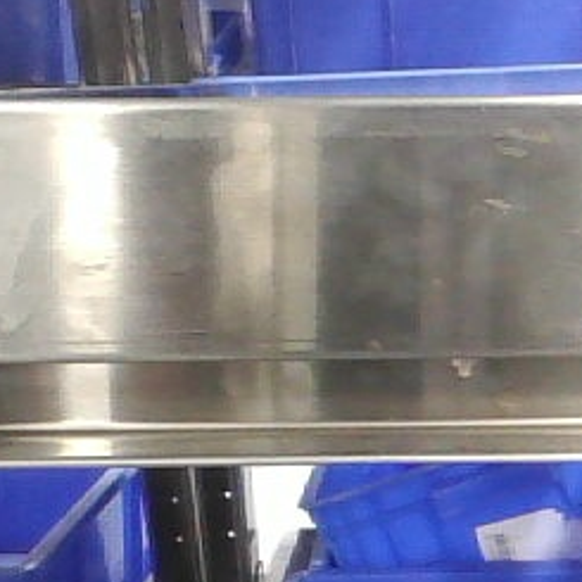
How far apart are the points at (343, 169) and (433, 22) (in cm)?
51.5
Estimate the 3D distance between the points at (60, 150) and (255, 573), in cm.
101.4
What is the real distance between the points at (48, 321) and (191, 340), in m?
0.038
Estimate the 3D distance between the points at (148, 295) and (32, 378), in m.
0.062
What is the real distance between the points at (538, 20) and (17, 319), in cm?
55.2
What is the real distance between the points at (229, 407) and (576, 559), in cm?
64.6
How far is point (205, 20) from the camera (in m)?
1.041
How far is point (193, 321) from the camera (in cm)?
31.4
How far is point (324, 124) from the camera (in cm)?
30.1
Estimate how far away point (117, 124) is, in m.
0.302
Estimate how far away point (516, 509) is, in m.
0.958
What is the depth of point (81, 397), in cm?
35.1
